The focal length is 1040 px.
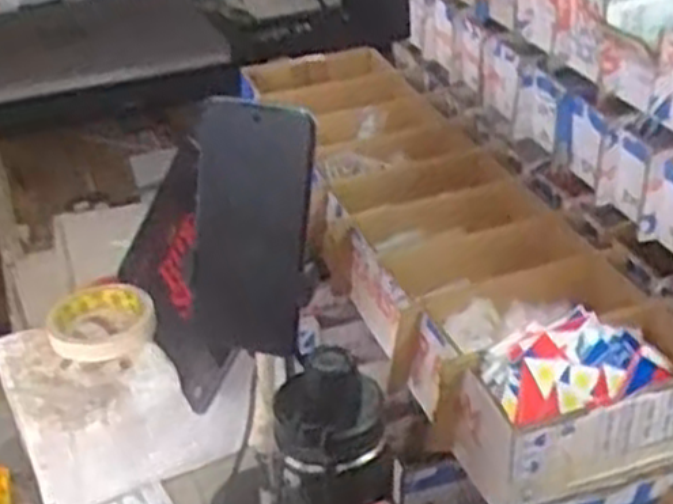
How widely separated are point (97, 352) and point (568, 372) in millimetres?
431

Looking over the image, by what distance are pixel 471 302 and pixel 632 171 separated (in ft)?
0.558

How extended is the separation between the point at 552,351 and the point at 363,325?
22.2 cm

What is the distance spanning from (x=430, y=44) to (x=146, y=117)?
2.342 feet

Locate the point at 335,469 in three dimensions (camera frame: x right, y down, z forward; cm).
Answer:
(-0.1, 13.0, 62.0)

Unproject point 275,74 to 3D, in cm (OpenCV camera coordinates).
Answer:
(-6.6, -19.2, 112.2)

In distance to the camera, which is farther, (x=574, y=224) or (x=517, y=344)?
(x=574, y=224)

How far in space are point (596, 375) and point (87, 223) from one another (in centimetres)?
91.2

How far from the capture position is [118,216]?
4.681ft

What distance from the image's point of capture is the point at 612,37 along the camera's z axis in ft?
2.590

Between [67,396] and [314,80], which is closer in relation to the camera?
[67,396]

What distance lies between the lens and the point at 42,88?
153.4cm

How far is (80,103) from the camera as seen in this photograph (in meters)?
1.707

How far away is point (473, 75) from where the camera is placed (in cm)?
103.2

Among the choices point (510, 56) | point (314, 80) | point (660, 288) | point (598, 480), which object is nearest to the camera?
point (598, 480)

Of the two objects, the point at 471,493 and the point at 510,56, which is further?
the point at 510,56

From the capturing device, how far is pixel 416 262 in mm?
857

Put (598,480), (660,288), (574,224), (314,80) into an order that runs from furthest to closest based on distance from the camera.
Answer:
(314,80) > (574,224) > (660,288) > (598,480)

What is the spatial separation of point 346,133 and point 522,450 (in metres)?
0.502

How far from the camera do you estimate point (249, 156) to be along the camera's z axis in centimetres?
72.8

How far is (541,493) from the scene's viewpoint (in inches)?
26.24

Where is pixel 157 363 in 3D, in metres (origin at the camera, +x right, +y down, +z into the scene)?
(-0.157, 0.098, 0.906)

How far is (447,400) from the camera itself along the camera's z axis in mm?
689
